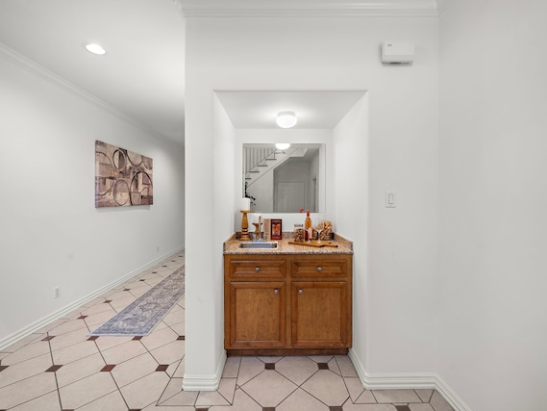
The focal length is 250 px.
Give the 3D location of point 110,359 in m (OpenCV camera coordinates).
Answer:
(-1.39, 1.31, 2.13)

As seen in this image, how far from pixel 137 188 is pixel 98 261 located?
1391 mm

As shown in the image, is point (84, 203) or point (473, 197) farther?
point (84, 203)

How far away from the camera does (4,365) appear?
2043 mm

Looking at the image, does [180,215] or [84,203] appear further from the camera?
[180,215]

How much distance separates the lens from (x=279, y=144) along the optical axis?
2816 millimetres

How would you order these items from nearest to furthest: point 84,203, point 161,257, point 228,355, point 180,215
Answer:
point 228,355 → point 84,203 → point 161,257 → point 180,215

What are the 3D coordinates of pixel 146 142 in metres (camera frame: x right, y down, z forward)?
(-2.42, -1.19, 4.76)

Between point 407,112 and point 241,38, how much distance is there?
4.25 feet

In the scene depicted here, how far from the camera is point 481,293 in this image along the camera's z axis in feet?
4.55

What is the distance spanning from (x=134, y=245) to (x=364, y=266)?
4.02 metres

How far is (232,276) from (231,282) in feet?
0.15

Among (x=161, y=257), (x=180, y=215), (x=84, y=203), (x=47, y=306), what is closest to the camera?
(x=47, y=306)

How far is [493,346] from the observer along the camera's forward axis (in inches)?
51.5

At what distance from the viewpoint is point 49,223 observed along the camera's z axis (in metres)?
2.78

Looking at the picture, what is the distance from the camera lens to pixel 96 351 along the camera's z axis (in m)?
2.24

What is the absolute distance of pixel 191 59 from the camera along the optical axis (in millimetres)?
1767

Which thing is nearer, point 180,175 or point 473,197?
point 473,197

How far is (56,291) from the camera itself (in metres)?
2.83

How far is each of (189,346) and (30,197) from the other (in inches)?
90.8

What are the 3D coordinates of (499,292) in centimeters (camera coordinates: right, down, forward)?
(118, 45, 128)

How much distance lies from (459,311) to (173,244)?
18.7 feet

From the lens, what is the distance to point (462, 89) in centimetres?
152
